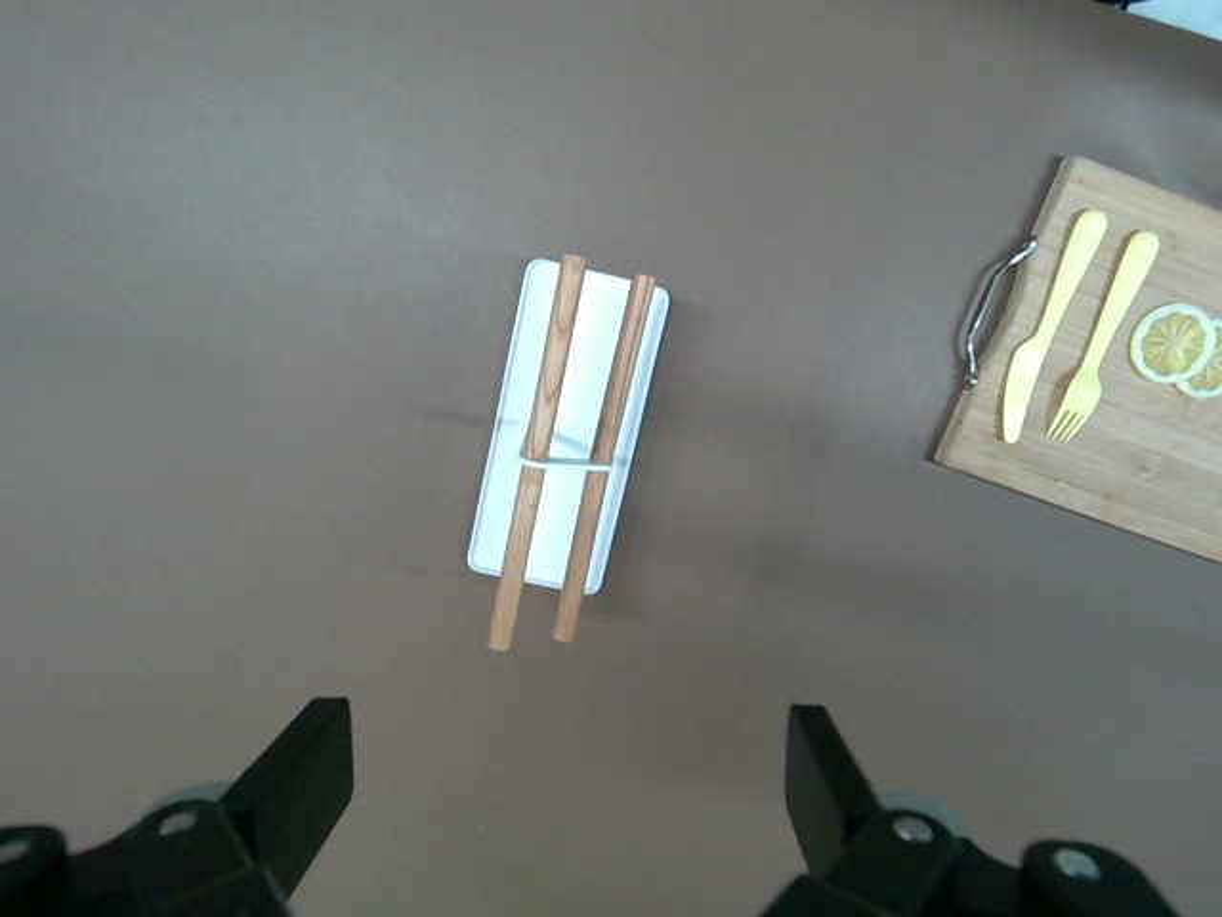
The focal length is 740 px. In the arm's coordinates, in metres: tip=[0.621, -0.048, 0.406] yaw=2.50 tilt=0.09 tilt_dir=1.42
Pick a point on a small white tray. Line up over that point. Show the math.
Small white tray: at (575, 432)
Going straight down, the gripper lands at: (580, 466)
Offset right in the picture ≈ -0.003 m
Offset up in the picture ≈ 0.021 m
Picture right, in the arm's axes = (cos(yaw), sin(yaw)) = (cos(2.50), sin(2.50)) = (-0.801, 0.598)
Picture up, in the arm's axes = (-sin(yaw), cos(yaw)) = (-0.598, -0.801)
Move = offset right × picture right + offset up × picture up = -0.003 × (-0.801, 0.598) + 0.021 × (-0.598, -0.801) = (-0.010, -0.019) m
Goal = tip + move = (0.621, -0.048) + (-0.010, -0.019) = (0.611, -0.067) m
Length of the move = √((-0.010)² + (-0.019)²) = 0.021 m
Already lined up (within 0.02 m)? 0.021 ≥ 0.02, so no
